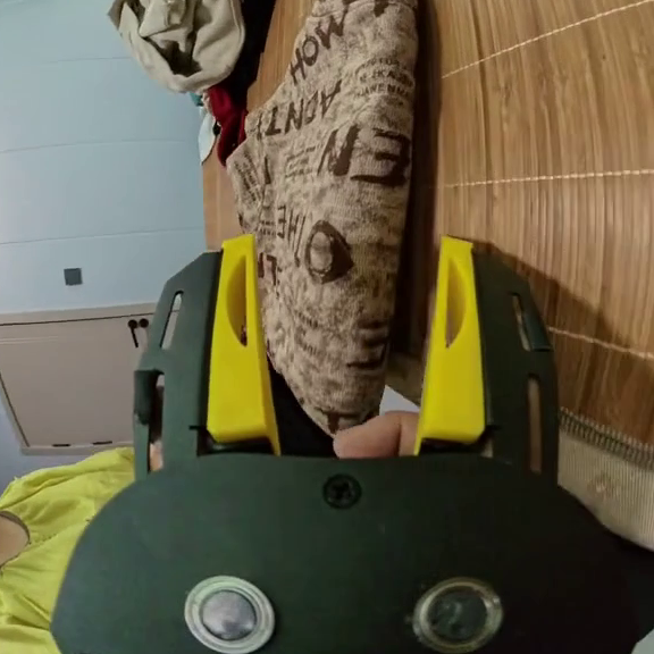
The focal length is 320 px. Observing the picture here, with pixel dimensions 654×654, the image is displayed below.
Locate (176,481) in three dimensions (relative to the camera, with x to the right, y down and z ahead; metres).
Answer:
(-0.028, 0.030, 0.054)

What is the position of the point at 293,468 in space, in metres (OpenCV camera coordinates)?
(-0.006, 0.026, 0.056)

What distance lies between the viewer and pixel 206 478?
0.055 meters

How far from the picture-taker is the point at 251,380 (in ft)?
0.244

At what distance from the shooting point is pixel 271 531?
49mm

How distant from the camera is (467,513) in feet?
0.158

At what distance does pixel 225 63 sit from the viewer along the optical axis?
8.36 inches

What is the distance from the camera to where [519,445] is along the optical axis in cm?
6.1

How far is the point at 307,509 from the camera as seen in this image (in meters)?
0.051

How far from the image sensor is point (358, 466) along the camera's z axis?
56mm

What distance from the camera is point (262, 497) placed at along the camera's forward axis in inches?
2.07

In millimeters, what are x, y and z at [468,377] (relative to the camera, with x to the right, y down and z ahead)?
(33, 13, 71)

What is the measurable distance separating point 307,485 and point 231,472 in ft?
0.046
